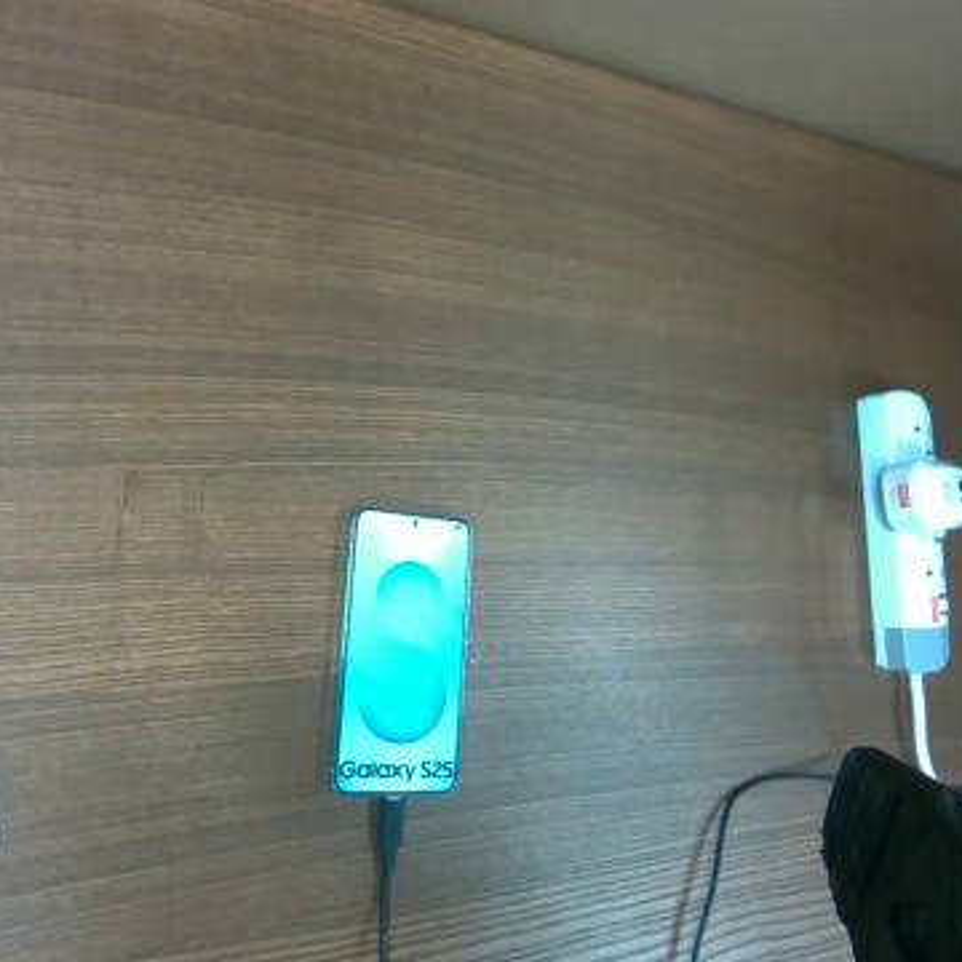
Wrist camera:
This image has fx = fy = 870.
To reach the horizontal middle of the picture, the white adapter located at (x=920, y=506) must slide left.
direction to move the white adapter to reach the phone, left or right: left
